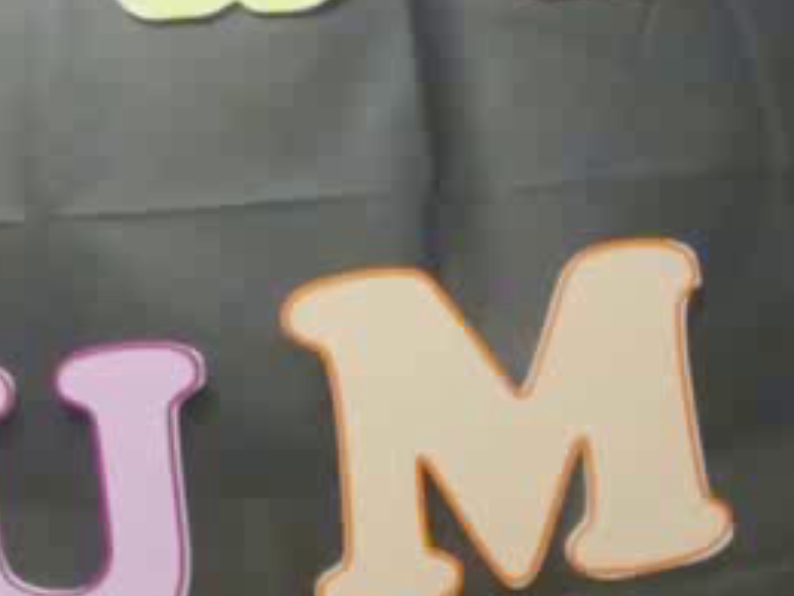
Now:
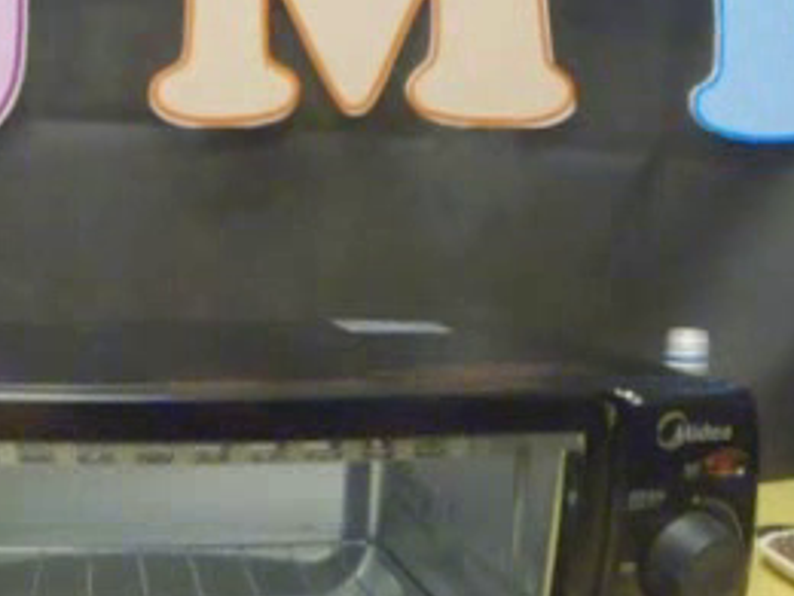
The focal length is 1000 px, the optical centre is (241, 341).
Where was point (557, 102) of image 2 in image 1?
[715, 533]
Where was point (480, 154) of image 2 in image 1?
[644, 594]
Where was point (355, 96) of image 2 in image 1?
[517, 570]
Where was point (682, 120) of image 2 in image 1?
out of view
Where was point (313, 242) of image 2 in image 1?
out of view
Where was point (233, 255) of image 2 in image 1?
out of view
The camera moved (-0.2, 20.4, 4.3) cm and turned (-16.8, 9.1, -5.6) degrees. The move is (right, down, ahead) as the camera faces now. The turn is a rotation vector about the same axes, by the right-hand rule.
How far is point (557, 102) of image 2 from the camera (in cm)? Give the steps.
In image 1: (715, 533)
Lens distortion: too large to triangulate
Depth ≈ 79.1 cm
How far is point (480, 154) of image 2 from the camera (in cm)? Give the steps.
In image 1: (644, 594)
Lens distortion: too large to triangulate
Depth ≈ 78.9 cm
